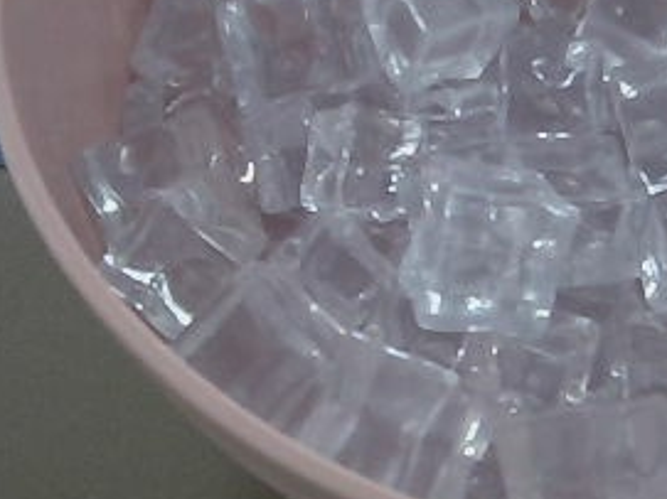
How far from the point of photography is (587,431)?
0.172 meters

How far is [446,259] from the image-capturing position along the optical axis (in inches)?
7.76

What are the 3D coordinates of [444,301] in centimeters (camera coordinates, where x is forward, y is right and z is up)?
(19.3, 1.9, -0.9)

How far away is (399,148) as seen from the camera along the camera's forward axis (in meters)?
0.214

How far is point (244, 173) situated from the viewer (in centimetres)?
21.0

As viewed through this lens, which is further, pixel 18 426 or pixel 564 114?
pixel 18 426

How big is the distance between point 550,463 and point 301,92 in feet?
0.294

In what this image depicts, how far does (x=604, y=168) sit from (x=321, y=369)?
0.252 ft

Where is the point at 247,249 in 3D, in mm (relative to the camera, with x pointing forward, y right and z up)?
(193, -14, 0)

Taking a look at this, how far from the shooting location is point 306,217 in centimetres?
20.7

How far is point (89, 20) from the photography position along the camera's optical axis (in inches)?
8.21

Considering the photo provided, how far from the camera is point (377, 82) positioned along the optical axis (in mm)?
226

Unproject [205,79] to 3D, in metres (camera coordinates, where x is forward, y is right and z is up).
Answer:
(0.219, -0.024, 0.032)

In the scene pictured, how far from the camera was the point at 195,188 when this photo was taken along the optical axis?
0.638 feet

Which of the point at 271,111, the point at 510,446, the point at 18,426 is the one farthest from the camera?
the point at 18,426

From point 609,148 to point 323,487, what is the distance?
10.6 centimetres

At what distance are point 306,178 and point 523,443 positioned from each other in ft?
0.216

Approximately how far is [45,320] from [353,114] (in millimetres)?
93

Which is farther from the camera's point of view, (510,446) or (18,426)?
(18,426)

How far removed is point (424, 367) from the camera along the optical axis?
0.176 m

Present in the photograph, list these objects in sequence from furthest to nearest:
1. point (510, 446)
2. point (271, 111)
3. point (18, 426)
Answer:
point (18, 426)
point (271, 111)
point (510, 446)

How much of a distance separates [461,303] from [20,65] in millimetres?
81
